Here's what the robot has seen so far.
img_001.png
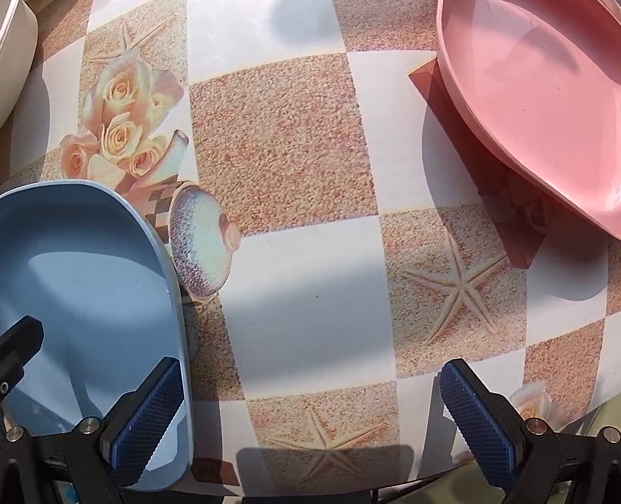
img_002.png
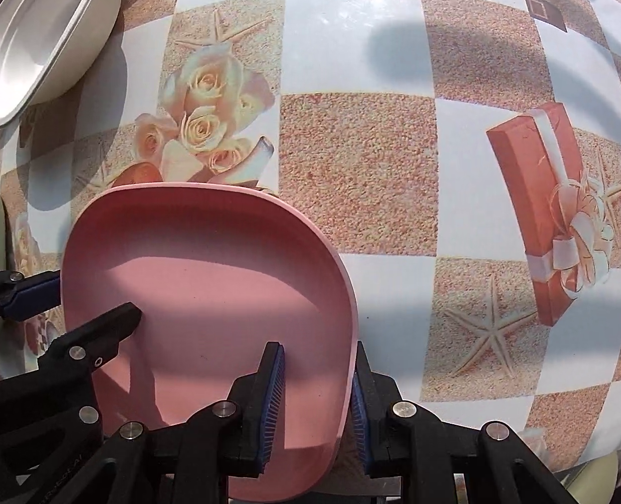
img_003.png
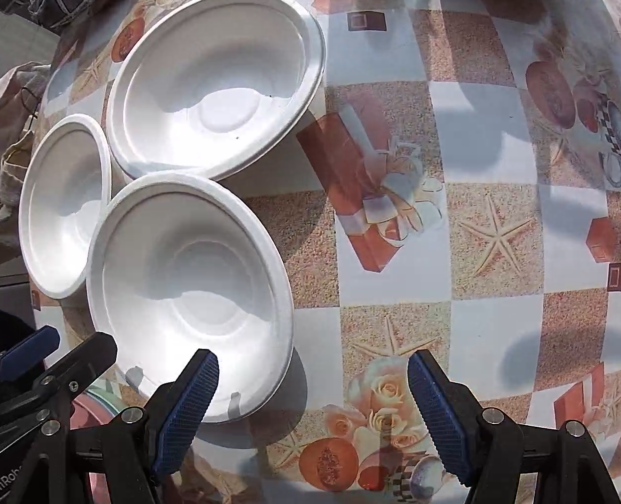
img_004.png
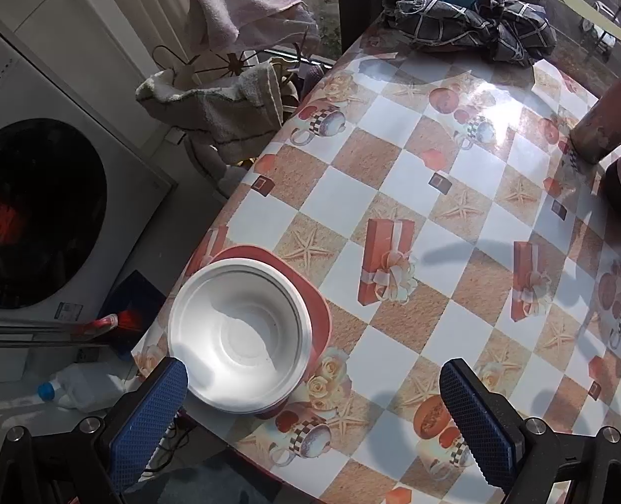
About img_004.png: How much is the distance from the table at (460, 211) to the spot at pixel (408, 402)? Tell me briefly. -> It's about 21.3 cm.
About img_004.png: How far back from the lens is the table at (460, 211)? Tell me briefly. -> I'd estimate 31.4 cm.
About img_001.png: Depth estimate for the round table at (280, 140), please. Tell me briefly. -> I'd estimate 13.6 cm.
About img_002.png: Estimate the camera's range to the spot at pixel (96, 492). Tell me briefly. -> Depth: 4.0 cm.
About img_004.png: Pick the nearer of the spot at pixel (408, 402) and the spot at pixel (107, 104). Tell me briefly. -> The spot at pixel (408, 402) is the nearer one.
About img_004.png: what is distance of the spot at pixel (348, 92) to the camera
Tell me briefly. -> About 36.0 cm from the camera.
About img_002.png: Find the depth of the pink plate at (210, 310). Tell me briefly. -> 11.7 cm from the camera.
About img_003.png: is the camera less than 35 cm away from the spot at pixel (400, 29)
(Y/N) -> Y
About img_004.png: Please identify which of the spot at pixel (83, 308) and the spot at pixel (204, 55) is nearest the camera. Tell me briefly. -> The spot at pixel (204, 55) is nearer the lens.
